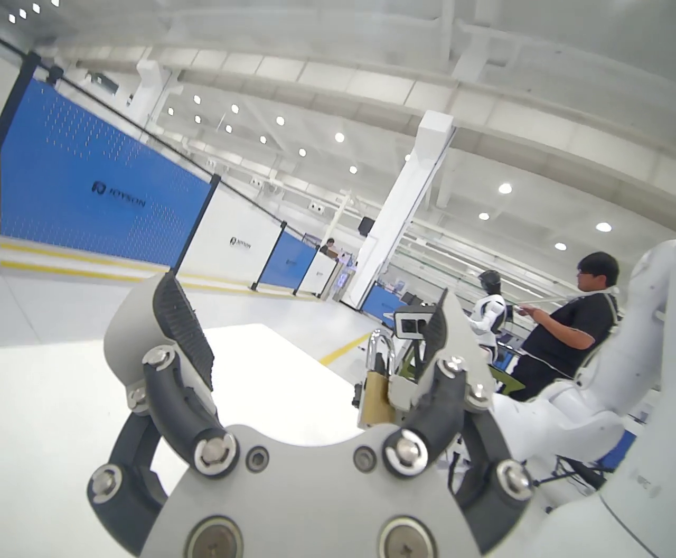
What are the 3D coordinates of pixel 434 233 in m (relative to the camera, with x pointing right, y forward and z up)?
(3.421, 7.449, 1.431)

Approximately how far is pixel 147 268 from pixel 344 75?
19.590 ft

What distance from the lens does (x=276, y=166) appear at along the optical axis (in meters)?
8.102

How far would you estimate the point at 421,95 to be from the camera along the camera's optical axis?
5.117m

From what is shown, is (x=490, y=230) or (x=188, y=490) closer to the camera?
(x=188, y=490)

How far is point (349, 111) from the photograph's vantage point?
6257 mm

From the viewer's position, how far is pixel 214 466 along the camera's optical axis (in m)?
0.067

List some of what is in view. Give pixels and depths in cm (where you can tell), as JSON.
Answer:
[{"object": "lock", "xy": [376, 393]}, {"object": "tabletop", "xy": [253, 370], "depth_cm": 59.4}]

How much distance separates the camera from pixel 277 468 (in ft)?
0.223

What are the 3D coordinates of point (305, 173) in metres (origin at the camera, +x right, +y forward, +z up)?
(-0.455, 8.157, 3.516)

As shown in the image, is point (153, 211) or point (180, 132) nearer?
point (153, 211)

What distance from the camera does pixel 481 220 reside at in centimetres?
703.7

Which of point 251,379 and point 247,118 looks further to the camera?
point 247,118

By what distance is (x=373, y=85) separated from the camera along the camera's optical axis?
5.448 metres

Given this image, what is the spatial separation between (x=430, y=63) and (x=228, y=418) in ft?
22.392

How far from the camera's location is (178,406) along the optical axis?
0.083 m

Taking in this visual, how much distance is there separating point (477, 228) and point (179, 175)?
25.205 ft

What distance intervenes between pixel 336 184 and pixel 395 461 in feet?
28.221
